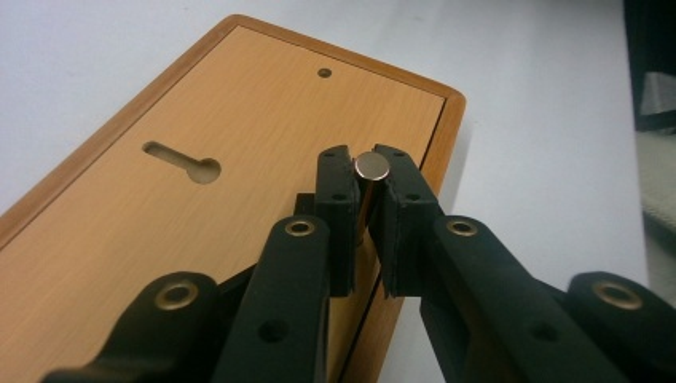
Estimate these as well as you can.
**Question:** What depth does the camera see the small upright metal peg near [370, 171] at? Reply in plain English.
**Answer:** The depth of the small upright metal peg near [370, 171] is 3.6 inches.

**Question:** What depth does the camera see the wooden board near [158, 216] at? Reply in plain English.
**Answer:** The depth of the wooden board near [158, 216] is 4.4 inches.

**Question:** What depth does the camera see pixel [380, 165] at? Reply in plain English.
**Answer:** The depth of pixel [380, 165] is 3.7 inches.

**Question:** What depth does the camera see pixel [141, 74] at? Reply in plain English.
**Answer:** The depth of pixel [141, 74] is 6.8 inches.

